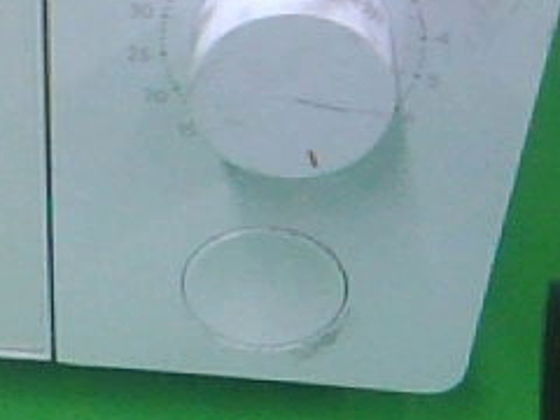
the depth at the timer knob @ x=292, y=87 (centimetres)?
20.1 cm
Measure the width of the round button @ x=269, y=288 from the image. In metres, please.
0.035 m
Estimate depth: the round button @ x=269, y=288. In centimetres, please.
24.8 cm
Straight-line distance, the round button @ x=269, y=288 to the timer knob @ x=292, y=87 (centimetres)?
6.4 cm
